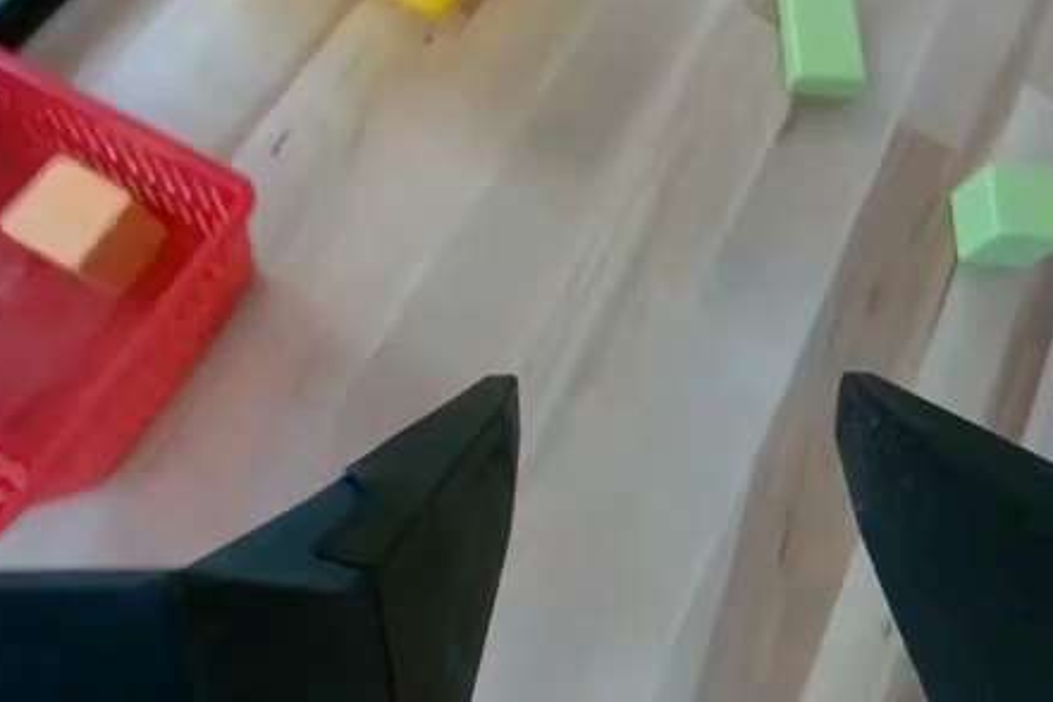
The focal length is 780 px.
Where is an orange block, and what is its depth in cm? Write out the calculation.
Pixel: (77, 220)
Opposite edges: (59, 268), (108, 183)
Size in the image = √((108 - 59)² + (268 - 183)²) = 98 px
Physical size ≈ 3.0 cm
Depth = focal length × physical size / size in the image = 780 × 3.0 / 98 = 23.9 cm
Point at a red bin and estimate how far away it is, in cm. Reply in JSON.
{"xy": [65, 297], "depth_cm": 26.4}
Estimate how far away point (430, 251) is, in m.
0.285
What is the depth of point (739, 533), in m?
0.261
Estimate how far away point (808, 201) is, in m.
0.311
